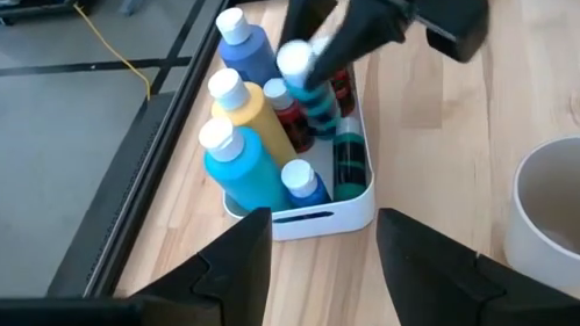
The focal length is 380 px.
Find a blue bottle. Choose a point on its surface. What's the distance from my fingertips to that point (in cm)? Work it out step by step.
Where the fingertips would meet: pixel (327, 228), depth ≈ 11.0 cm
Blue bottle: pixel (241, 166), depth ≈ 28.6 cm
Ahead = object depth - fingertip depth = 28.6 - 11.0 = 17.6 cm
Right of the fingertips ≈ -4.9 cm
Down from the fingertips ≈ -1.6 cm
Straight-line distance = sqrt(ahead^2 + right^2 + down^2) = sqrt(17.6^2 + (-4.9)^2 + (-1.6)^2) = 18.3 cm
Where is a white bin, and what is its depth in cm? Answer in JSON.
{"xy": [337, 217], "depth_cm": 34.0}
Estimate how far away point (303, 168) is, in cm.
31.4
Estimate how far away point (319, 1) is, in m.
0.28
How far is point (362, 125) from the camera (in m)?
0.40
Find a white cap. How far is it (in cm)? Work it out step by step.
Location: (231, 21)
Opposite edges: (225, 11), (241, 42)
Size in pixels = sqrt((241 - 225)^2 + (42 - 11)^2) = 35 px
True size ≈ 3.1 cm
Distance from the camera = focal length * true size / size in pixels = 380 * 3.1 / 35 = 33.7 cm
